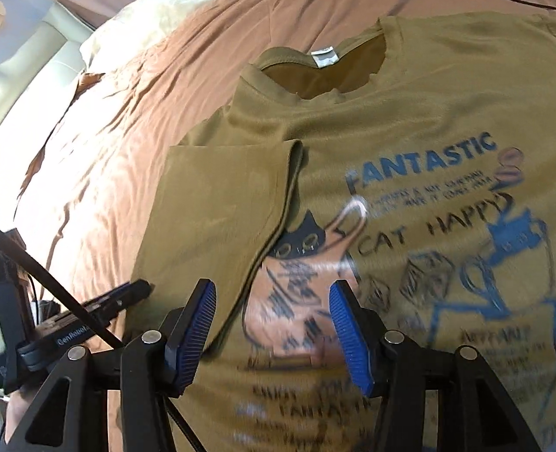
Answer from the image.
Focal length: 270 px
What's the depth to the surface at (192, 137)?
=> 32.1 cm
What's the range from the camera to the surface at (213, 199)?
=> 24.8 cm
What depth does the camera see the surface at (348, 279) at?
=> 15.4 cm
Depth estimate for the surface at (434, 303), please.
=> 12.2 cm
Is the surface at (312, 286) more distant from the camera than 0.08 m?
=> yes
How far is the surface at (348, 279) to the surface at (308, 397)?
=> 7.2 cm
